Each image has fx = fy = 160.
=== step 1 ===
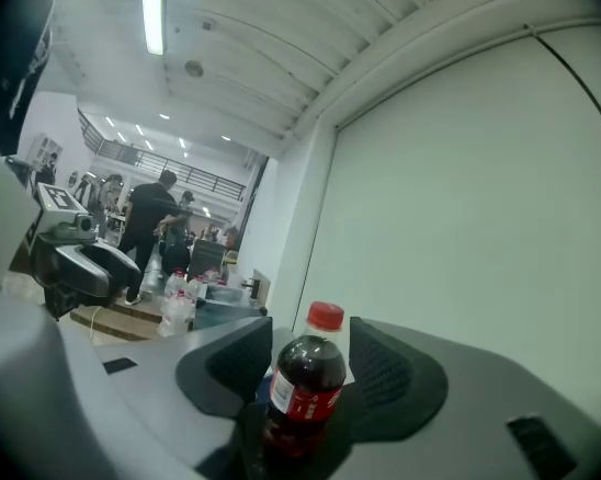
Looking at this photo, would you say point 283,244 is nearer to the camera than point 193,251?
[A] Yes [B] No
[A] Yes
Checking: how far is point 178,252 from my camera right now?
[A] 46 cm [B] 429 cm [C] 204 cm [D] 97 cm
[C] 204 cm
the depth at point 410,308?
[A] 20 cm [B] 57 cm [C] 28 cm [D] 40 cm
[B] 57 cm
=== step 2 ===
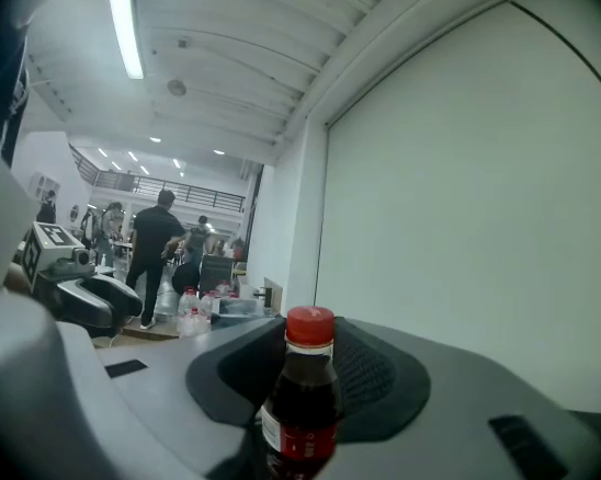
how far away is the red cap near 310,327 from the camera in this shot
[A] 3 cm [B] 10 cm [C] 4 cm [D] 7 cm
[B] 10 cm
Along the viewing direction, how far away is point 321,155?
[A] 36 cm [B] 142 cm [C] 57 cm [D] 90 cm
[B] 142 cm
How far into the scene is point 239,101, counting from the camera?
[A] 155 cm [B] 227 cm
[A] 155 cm
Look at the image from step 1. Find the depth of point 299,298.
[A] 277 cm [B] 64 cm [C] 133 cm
[C] 133 cm
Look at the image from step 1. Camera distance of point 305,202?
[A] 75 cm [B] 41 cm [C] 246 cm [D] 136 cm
[D] 136 cm
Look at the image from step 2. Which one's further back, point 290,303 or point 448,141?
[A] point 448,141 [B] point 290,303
[B] point 290,303
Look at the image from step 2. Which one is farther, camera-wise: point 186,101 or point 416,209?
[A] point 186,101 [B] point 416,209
[A] point 186,101
